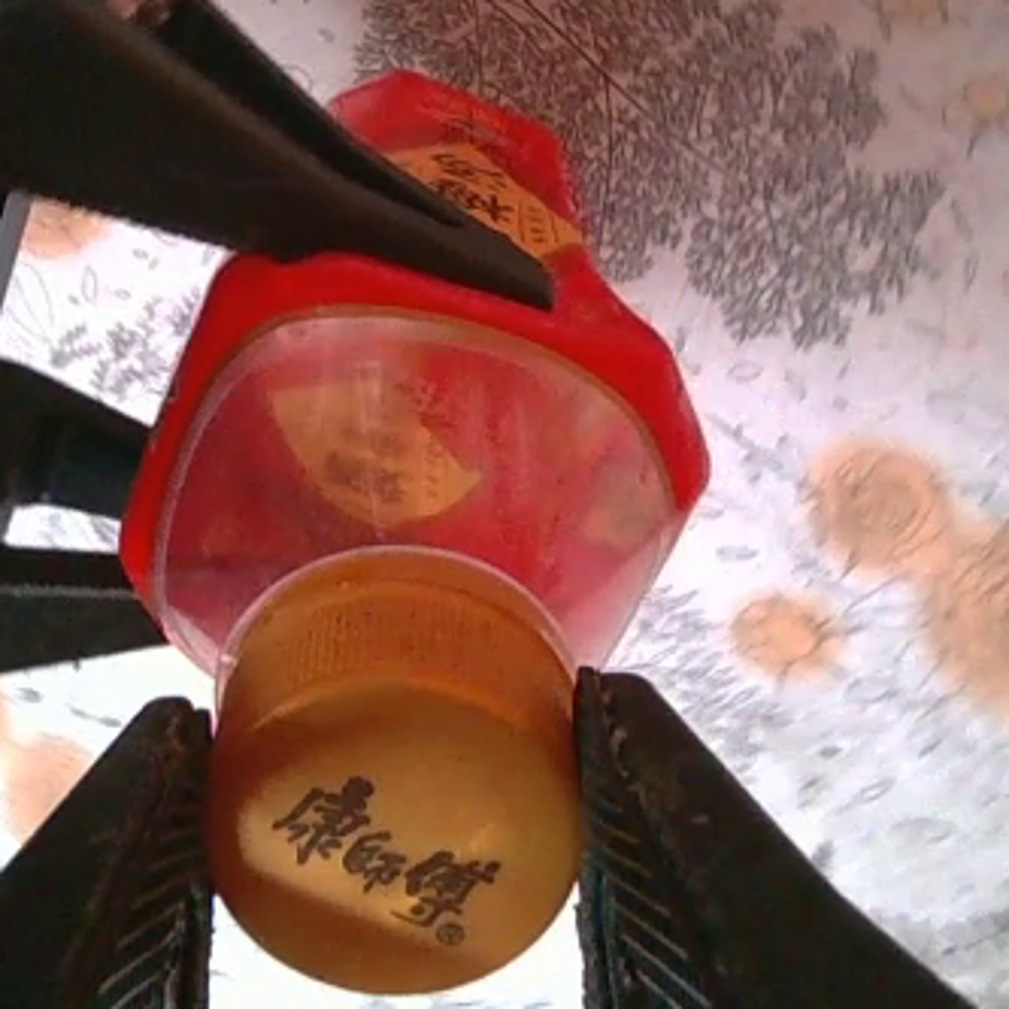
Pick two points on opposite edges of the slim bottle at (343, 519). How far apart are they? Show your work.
Actual size ~ 5.7 cm
Opposite edges: (149, 455), (629, 614)
Size in the image = sqrt((629 - 149)**2 + (614 - 455)**2) = 506 px
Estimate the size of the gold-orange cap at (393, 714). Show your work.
Actual size ~ 3.3 cm
Opposite edges: (393, 549), (393, 992)
Size in the image = 992 - 549 = 443 px
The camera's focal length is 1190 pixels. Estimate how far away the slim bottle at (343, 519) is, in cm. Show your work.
Distance = focal length * actual size / size in the image = 1190 * 5.7 / 506 = 13.4 cm
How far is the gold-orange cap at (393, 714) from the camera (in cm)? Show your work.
Distance = focal length * actual size / size in the image = 1190 * 3.3 / 443 = 8.9 cm
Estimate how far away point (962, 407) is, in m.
0.28
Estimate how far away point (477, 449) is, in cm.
12.4
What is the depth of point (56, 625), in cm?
14.6
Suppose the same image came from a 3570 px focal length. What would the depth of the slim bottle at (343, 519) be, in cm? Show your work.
Distance = focal length * actual size / size in the image = 3570 * 5.7 / 506 = 40.2 cm
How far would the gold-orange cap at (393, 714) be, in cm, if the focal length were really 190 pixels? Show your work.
Distance = focal length * actual size / size in the image = 190 * 3.3 / 443 = 1.4 cm
